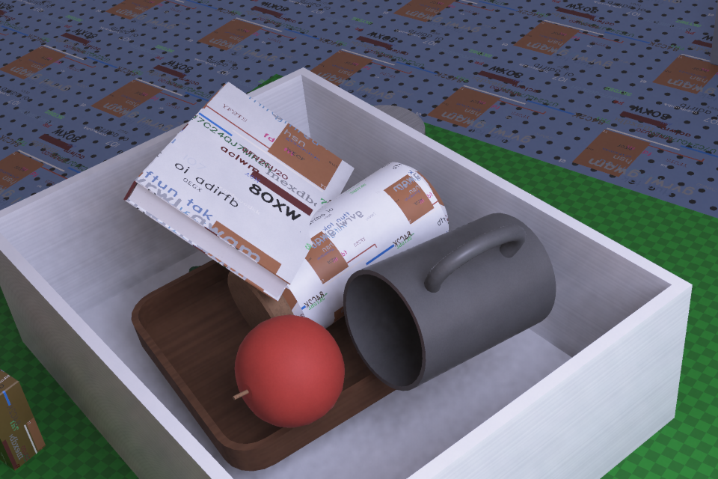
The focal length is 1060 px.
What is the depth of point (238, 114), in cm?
78.5
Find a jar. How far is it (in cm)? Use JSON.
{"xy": [351, 244], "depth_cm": 72.4}
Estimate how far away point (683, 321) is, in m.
0.663
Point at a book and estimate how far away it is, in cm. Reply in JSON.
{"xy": [241, 188], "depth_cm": 72.0}
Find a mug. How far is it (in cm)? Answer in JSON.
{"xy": [448, 299], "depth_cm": 63.0}
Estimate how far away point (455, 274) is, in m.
0.640
